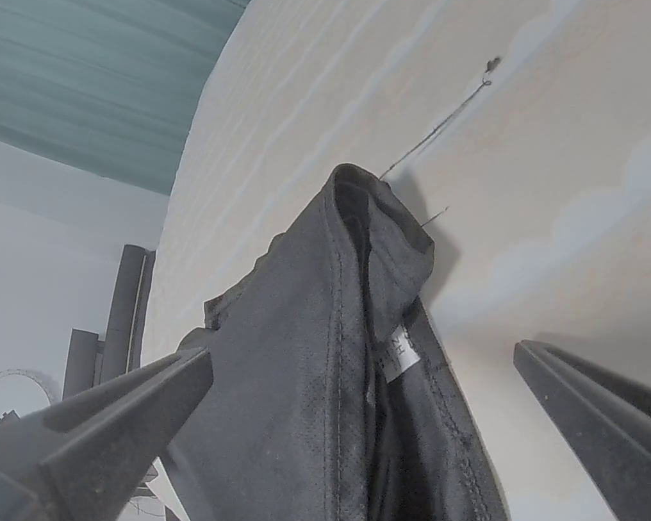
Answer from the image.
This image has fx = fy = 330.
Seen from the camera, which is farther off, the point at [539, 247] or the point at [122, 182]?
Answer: the point at [122, 182]
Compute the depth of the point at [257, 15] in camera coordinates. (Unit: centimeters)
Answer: about 68.6 cm
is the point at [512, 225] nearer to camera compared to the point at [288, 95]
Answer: yes
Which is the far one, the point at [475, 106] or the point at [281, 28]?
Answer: the point at [281, 28]
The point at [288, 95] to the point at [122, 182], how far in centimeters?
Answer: about 245.4 cm
